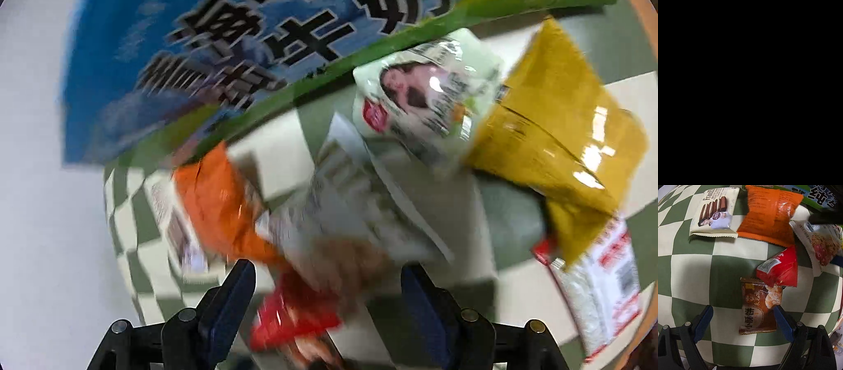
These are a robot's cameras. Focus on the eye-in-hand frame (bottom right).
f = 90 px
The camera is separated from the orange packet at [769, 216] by 9 cm.
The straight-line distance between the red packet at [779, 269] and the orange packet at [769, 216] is 7 cm.
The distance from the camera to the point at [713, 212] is 9 cm.
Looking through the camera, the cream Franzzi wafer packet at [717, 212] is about 9 cm away.
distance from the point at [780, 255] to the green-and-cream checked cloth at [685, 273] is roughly 13 cm
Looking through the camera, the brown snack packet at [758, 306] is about 11 cm away.
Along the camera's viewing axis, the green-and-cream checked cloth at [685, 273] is 10 cm out.
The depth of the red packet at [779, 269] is 9 cm.
